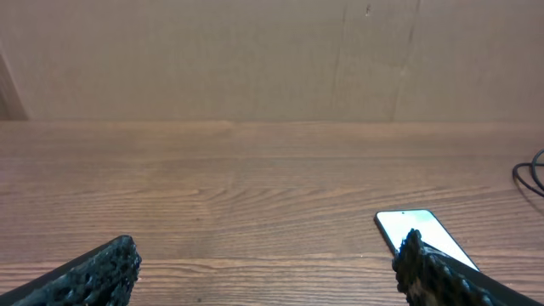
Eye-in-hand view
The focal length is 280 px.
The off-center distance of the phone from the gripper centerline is 15.3 cm to the right.
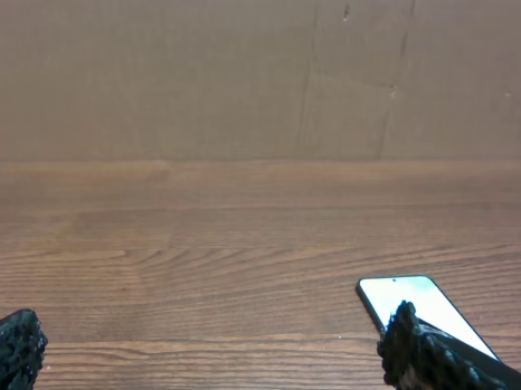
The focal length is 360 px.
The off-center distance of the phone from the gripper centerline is 15.2 cm to the right.
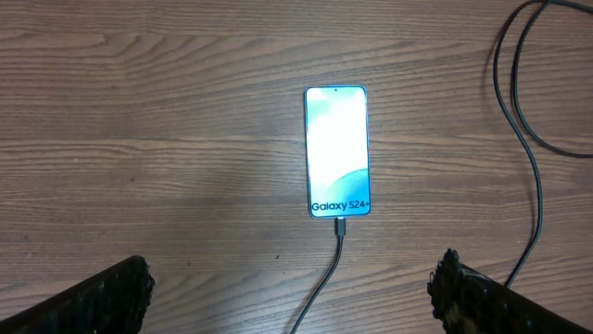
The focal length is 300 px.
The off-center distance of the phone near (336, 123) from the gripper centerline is 4.8 cm to the right.
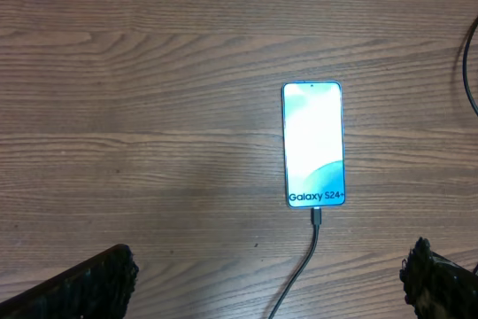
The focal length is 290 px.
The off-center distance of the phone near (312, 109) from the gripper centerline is 4.7 cm to the right.
